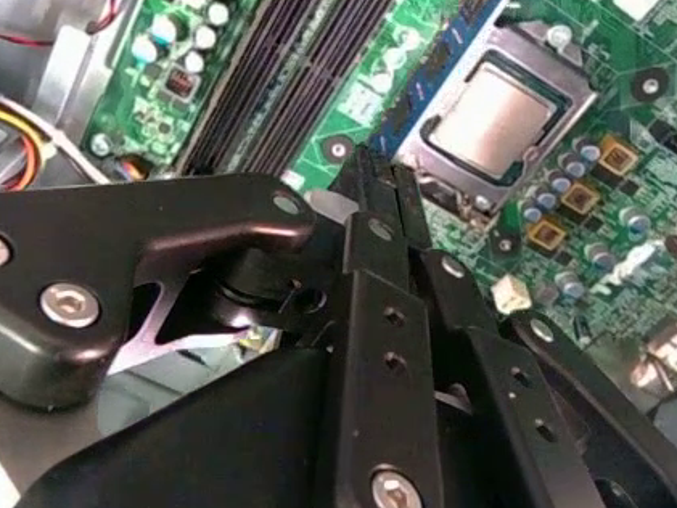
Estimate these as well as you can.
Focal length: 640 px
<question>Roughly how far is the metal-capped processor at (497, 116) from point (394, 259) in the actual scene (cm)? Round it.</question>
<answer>11 cm</answer>
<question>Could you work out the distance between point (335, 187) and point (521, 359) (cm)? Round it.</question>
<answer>7 cm</answer>
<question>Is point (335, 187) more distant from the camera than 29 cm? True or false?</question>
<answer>False</answer>
